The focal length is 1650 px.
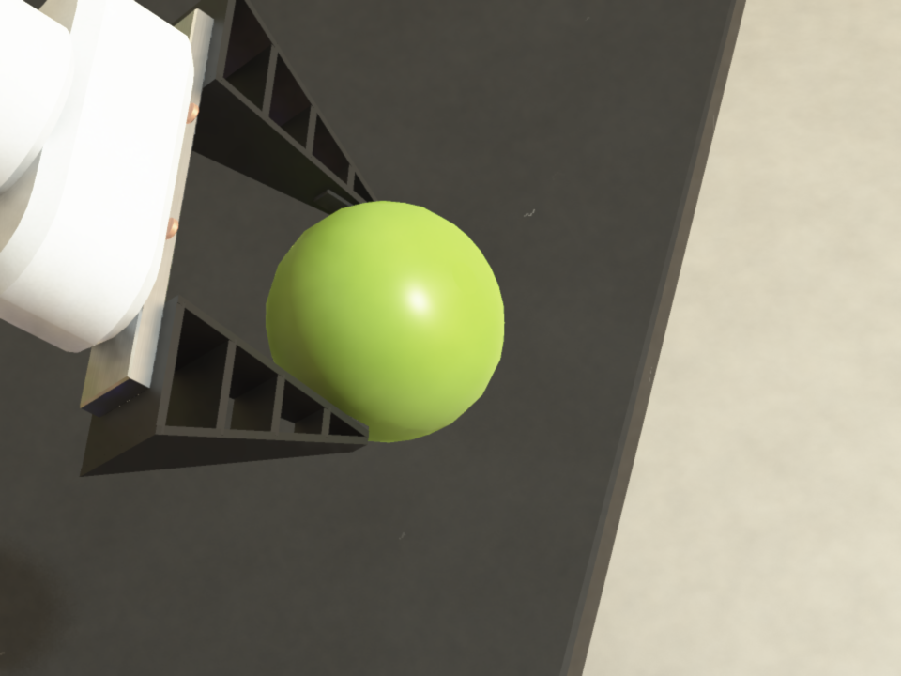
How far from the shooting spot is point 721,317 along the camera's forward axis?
62.64 inches

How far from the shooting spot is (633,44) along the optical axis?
0.801m

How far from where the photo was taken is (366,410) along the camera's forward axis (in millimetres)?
400

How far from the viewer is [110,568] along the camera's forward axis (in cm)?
59.8

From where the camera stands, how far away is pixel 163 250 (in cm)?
36.8

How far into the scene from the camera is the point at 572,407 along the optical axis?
2.071ft

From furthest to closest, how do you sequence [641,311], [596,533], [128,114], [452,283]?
[641,311], [596,533], [452,283], [128,114]

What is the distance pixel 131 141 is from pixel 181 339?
4.5 cm

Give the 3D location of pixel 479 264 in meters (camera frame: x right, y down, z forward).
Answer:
(0.007, -0.018, 0.413)

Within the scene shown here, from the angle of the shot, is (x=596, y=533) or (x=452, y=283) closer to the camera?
(x=452, y=283)

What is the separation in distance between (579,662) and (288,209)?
26.6 centimetres

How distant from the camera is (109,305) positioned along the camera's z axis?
1.142 feet

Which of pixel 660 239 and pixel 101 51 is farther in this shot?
pixel 660 239

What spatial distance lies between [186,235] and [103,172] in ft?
1.260

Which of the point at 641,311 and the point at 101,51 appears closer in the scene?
the point at 101,51

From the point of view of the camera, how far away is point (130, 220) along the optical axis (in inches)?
13.83

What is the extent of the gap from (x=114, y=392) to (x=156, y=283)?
1.06 inches

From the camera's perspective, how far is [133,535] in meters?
0.608

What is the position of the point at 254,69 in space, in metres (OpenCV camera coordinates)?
(-0.050, -0.068, 0.422)

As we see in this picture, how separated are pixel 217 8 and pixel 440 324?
0.099m

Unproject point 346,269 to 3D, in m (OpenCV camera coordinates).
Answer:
(-0.025, -0.016, 0.394)

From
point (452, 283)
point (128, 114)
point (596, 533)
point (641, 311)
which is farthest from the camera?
point (641, 311)

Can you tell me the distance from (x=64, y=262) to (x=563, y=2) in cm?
53.6
